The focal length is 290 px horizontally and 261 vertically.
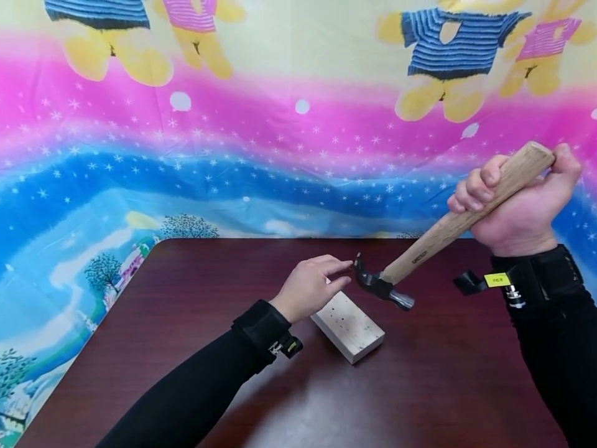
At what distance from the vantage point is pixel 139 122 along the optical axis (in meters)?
0.605

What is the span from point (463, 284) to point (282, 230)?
1.778ft

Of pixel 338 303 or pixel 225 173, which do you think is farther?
pixel 225 173

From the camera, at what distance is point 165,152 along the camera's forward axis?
2.136 ft

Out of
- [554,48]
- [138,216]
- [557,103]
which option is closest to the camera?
[554,48]

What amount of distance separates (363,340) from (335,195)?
1.130 ft

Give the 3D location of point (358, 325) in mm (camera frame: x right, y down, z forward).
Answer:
(113, 212, 543)

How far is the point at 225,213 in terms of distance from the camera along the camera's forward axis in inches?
30.22

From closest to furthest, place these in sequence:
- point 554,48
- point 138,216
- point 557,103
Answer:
point 554,48
point 557,103
point 138,216

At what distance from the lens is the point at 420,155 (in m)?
0.630

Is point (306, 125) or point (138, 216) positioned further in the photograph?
point (138, 216)

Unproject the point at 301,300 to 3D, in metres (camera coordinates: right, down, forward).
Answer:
(0.005, 0.117, 0.409)

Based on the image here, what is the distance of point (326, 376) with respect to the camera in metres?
0.510

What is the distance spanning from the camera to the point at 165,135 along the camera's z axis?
631 millimetres

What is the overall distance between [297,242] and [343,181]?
0.921ft

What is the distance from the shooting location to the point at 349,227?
76.8cm

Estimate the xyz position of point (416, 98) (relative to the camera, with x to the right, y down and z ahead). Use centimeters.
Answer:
(22.0, -26.1, 52.8)

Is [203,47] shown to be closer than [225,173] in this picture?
Yes

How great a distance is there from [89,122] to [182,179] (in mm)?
199

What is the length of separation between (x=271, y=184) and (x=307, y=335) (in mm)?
388

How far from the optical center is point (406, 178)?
666 millimetres

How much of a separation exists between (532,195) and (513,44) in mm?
368

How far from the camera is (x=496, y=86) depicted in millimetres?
517
